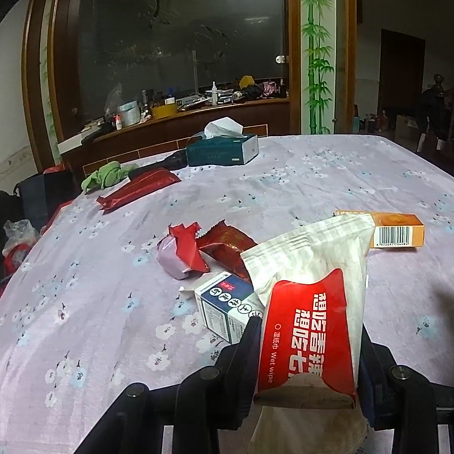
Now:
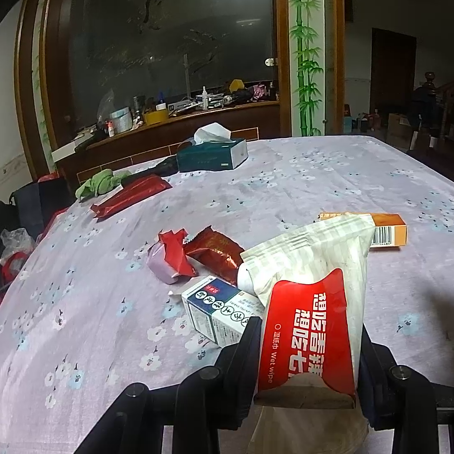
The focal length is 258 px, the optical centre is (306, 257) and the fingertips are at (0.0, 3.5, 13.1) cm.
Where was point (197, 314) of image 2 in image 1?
[212, 312]
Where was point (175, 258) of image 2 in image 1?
[187, 252]
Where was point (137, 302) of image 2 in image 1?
[145, 298]
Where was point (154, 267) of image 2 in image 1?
[164, 261]
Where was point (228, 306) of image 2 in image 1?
[245, 304]
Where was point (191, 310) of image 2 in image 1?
[204, 307]
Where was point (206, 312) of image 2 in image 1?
[221, 310]
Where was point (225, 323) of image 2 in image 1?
[242, 322]
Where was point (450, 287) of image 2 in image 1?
out of view
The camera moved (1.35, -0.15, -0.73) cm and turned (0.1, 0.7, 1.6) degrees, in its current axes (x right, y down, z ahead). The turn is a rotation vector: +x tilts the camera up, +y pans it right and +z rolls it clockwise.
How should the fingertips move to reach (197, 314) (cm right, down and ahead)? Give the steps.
In image 1: (212, 312)
Lens distortion: too large to triangulate
Estimated depth: about 18.3 cm
Right of the camera: about -8.3 cm
Down from the camera: about 4.4 cm
From the fingertips = (right, down, depth) - fingertips = (-8.3, 4.4, 18.3) - (0.0, 3.5, 13.1) = (-8.3, 0.9, 5.2) cm
Between the fingers? no
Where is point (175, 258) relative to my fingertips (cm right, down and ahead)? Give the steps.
In image 1: (187, 252)
Lens distortion: too large to triangulate
Estimated depth: about 21.4 cm
Right of the camera: about -11.9 cm
Down from the camera: about 0.1 cm
From the fingertips = (right, down, depth) - fingertips = (-11.9, 0.1, 21.4) - (0.0, 3.5, 13.1) = (-11.9, -3.4, 8.3) cm
Between the fingers? no
